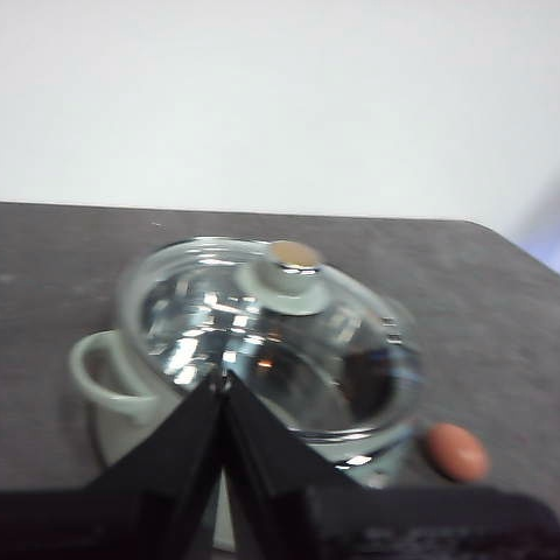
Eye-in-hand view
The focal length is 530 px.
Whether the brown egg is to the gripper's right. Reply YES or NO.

YES

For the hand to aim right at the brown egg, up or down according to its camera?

down

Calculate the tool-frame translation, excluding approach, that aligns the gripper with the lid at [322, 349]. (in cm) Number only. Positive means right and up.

(+9.5, -16.3)

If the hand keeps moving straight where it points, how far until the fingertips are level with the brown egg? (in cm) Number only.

28.4

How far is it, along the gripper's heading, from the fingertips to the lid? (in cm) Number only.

32.9

